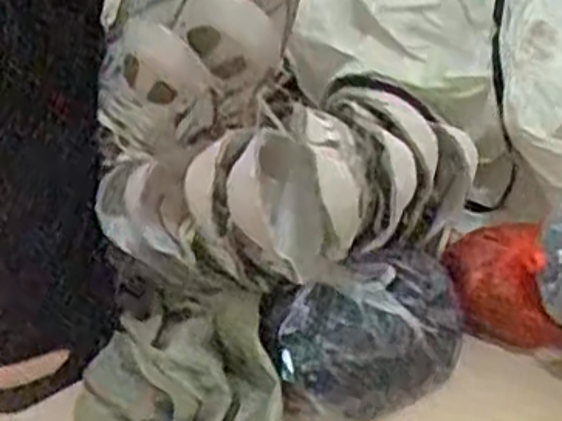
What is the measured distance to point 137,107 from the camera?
106.4cm

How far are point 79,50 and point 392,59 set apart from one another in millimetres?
418

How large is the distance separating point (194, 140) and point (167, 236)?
126mm

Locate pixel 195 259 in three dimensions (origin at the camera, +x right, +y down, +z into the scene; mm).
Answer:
(-99, 58, 1117)

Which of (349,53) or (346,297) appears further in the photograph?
(349,53)

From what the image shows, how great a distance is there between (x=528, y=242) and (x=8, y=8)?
0.636 metres

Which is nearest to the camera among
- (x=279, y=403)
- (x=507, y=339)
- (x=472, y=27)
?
(x=279, y=403)

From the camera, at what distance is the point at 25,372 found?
1.167 metres

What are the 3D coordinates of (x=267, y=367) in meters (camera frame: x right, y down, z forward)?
(-0.015, 0.175, 1.042)

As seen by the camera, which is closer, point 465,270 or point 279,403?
point 279,403

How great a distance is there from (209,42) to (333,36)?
0.232 m

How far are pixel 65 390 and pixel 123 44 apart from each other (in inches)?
16.12

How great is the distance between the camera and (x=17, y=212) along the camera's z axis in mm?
1136

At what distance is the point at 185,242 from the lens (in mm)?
1118

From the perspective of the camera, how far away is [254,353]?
106.2 cm

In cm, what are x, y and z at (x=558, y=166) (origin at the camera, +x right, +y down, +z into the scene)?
(34.4, -5.6, 114.0)

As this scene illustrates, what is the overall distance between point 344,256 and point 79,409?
35.3 cm

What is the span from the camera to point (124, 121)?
1097 millimetres

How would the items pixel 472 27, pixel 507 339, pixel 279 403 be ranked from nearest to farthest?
pixel 279 403
pixel 507 339
pixel 472 27

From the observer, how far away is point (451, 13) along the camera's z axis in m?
1.277

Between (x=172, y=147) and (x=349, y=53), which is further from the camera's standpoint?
(x=349, y=53)

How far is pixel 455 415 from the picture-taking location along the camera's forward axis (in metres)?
1.068

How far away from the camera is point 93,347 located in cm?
117.5
